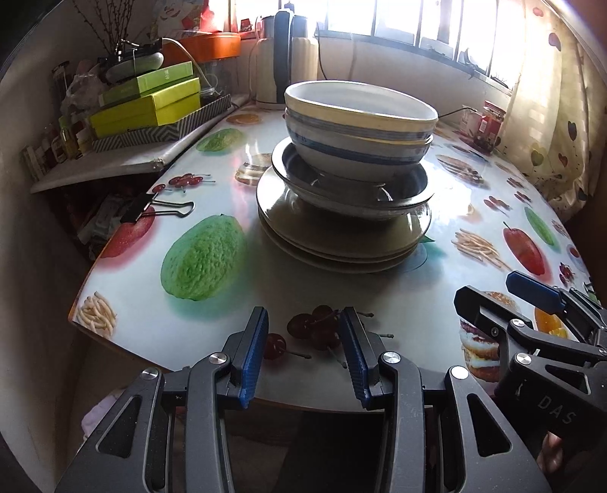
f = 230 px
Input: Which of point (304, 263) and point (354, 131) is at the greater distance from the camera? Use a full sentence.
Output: Given point (304, 263) and point (354, 131), the farther one from the lens is point (304, 263).
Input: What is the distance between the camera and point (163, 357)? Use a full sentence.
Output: Along the camera's viewing axis, point (163, 357) is 12.2 centimeters out.
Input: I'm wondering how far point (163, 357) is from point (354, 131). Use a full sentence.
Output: The 3D distance between point (354, 131) and point (163, 357) comes to 17.9 centimeters.
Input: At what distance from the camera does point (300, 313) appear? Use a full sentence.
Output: The distance between the lens and point (300, 313) is 14.9 centimeters.
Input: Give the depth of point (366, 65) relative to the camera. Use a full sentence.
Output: From where the picture was taken, point (366, 65) is about 50.6 centimeters away.
